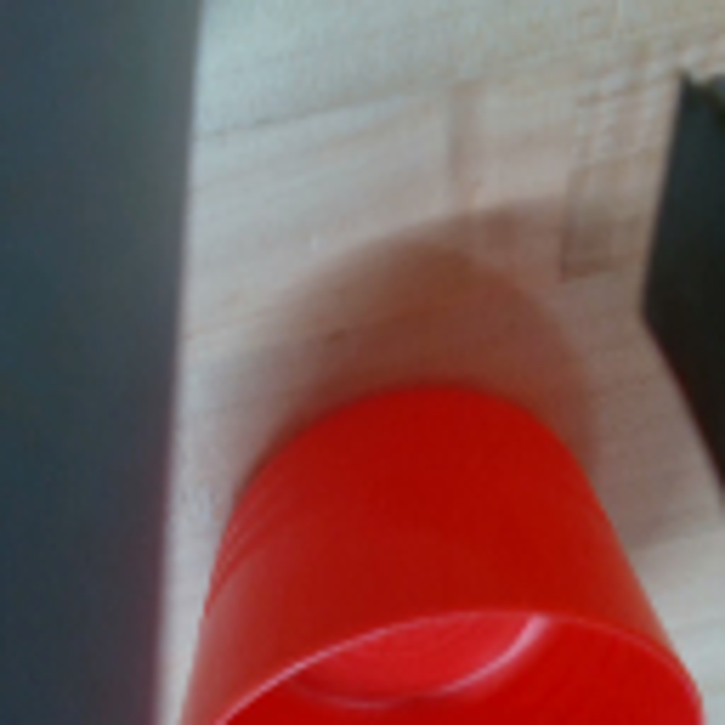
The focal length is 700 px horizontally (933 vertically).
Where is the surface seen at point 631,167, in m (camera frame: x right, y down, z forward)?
(0.048, -0.026, 0.127)

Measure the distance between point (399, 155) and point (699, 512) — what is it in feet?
0.367

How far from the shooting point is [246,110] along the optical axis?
0.381 ft

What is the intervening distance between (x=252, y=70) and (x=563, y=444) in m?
0.092

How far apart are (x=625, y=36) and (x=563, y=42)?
10 millimetres

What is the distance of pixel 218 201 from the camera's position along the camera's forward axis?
12.4cm

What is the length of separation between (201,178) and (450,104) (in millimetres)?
44

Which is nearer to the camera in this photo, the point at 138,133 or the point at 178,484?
the point at 138,133

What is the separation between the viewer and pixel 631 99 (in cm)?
12.0

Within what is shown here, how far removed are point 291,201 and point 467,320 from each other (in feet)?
0.133

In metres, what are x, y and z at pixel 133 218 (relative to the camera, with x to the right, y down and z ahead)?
(-0.037, -0.017, 0.114)

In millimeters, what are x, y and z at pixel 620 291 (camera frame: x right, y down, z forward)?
(51, -10, 141)

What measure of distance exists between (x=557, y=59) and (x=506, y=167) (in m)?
0.016

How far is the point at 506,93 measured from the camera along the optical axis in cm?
11.8

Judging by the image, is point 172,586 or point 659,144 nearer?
point 659,144

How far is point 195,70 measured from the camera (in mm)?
112

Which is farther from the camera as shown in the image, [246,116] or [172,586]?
[172,586]

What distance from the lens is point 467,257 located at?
134 millimetres

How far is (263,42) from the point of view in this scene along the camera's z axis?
0.364 feet

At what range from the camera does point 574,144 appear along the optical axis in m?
0.123

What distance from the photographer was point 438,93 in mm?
117
